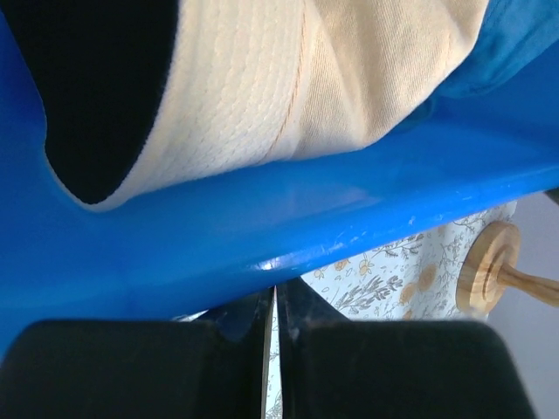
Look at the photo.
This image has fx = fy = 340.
Input: Is the spot at pixel x=536, y=349 more distant from the camera than 1 m?
Output: no
Input: Taking the spot at pixel x=544, y=285 as the reference, how far behind it is the spot at pixel x=499, y=311 in depth?
Output: 0.21 m
Input: Which one is deeper in the image, the spot at pixel x=522, y=277 or the spot at pixel x=286, y=304?
Output: the spot at pixel x=522, y=277
Input: What's the depth of the spot at pixel x=234, y=277 in this frame?
Output: 0.10 m
